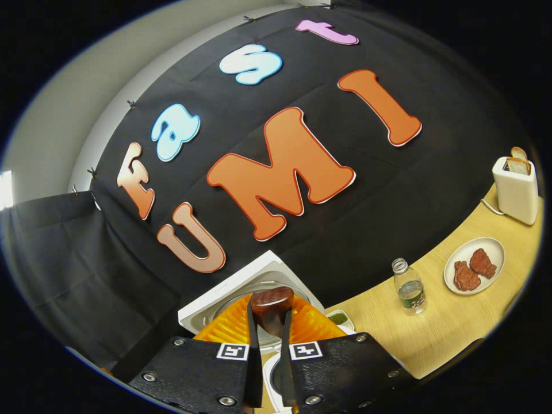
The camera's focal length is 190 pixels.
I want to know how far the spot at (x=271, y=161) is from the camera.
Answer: Roughly 19.3 inches.
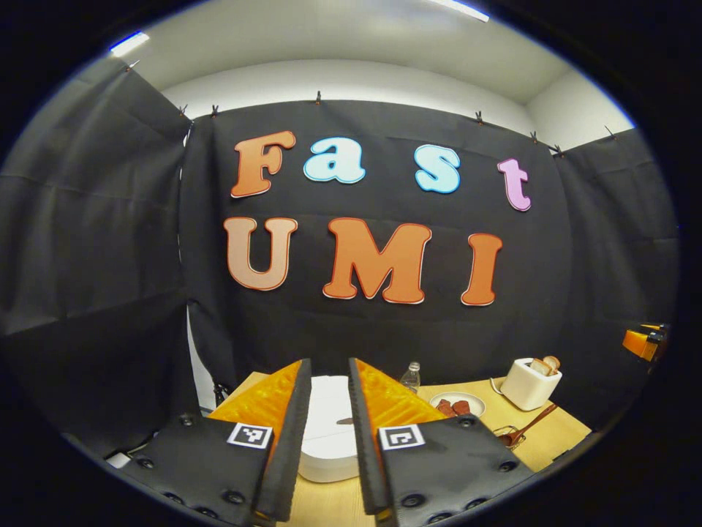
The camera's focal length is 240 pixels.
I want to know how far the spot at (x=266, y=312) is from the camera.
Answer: Roughly 33.0 inches.
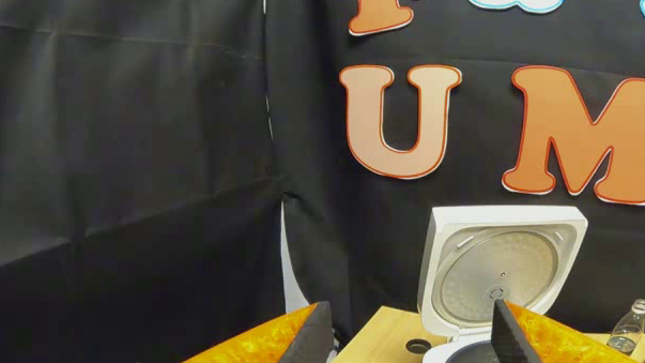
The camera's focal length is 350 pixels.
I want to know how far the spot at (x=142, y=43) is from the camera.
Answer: Roughly 23.4 inches.
